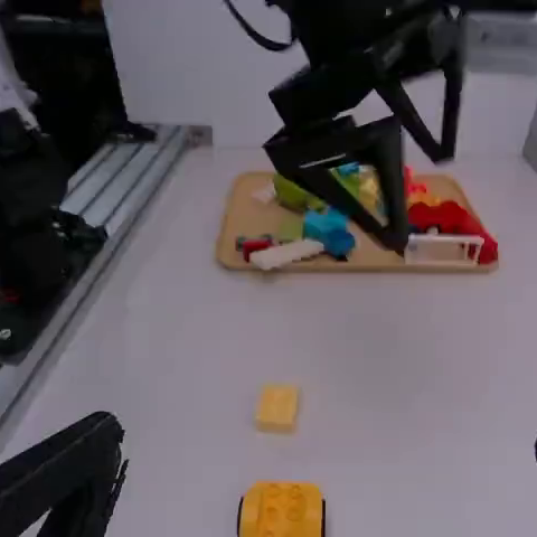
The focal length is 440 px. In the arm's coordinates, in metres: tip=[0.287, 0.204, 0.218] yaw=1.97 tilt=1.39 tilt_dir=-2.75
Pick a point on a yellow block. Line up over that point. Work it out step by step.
Yellow block: at (276, 413)
Spot straight below the gripper: below the image
Gap right in the image ≈ -0.035 m
Gap up in the image ≈ 0.177 m
Image right, in the arm's axes = (cos(yaw), sin(yaw)) = (cos(1.97), sin(1.97)) = (-0.389, 0.921)
Image up, in the arm's axes = (-sin(yaw), cos(yaw)) = (-0.921, -0.389)
Move = gap right × image right + gap up × image up = -0.035 × (-0.389, 0.921) + 0.177 × (-0.921, -0.389) = (-0.149, -0.101) m
Goal = tip + move = (0.287, 0.204) + (-0.149, -0.101) = (0.138, 0.103) m
Length of the move = √((-0.149)² + (-0.101)²) = 0.180 m
Lined up already (within 0.02 m)? 0.180 ≥ 0.02, so no
